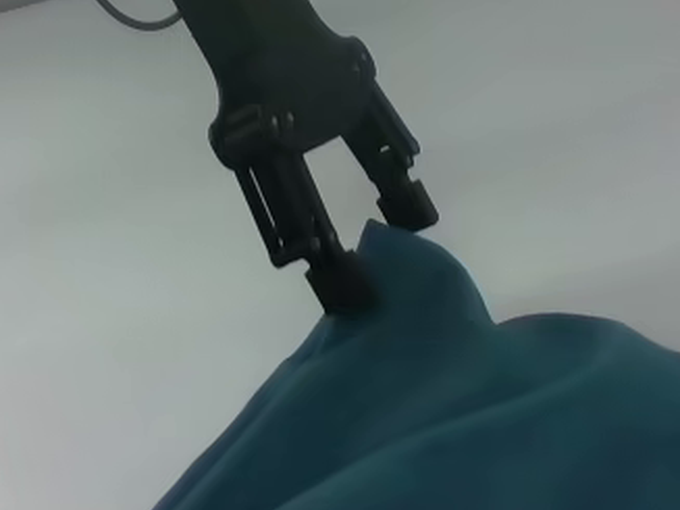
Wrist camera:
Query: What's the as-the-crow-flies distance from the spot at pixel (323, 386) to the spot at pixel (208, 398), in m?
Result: 0.077 m
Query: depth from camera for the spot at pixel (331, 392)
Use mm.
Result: 426 mm
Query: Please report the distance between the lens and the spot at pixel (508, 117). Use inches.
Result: 24.6 in
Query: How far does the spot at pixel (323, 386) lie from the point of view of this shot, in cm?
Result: 42.7 cm
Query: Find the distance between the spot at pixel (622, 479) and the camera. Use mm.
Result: 393 mm
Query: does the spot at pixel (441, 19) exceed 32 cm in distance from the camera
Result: yes
